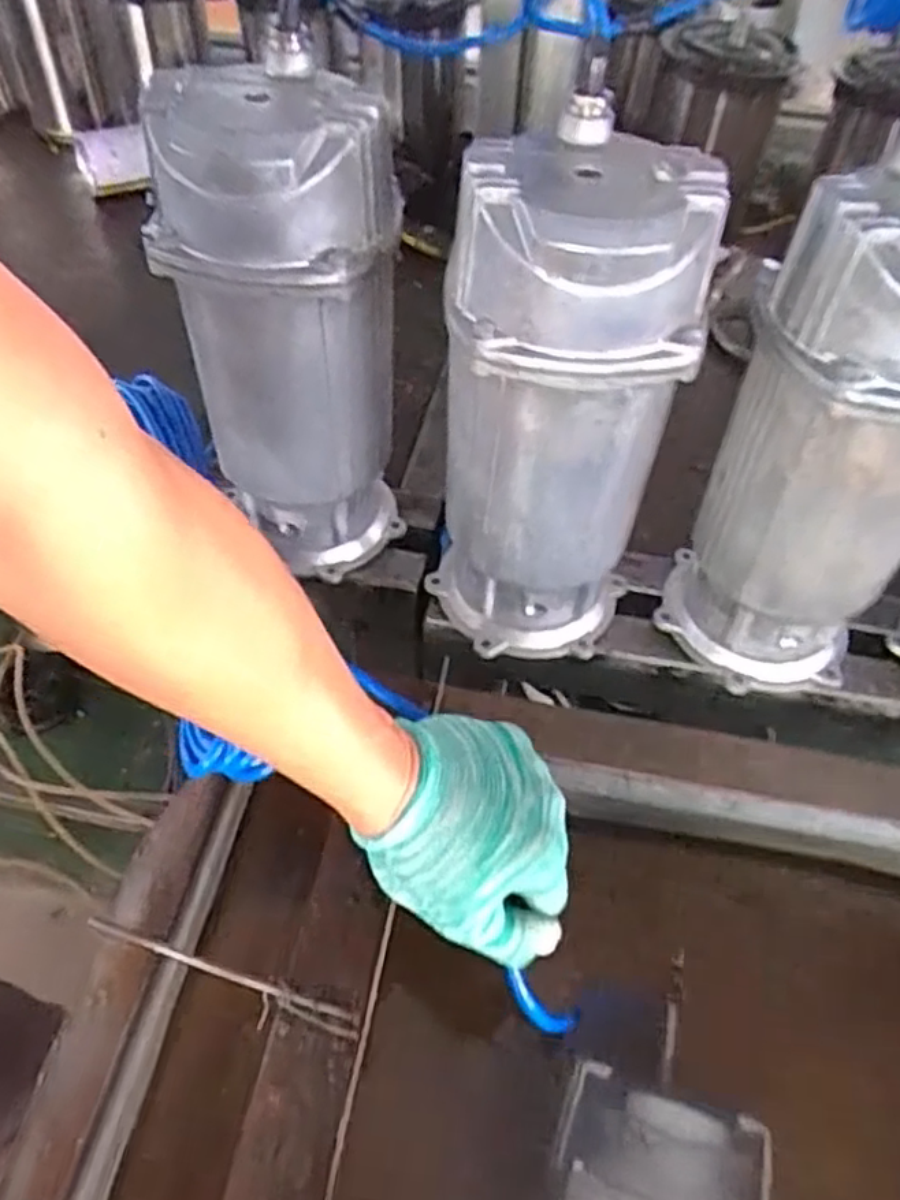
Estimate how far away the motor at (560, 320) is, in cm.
48.9
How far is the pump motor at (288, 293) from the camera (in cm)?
52.1
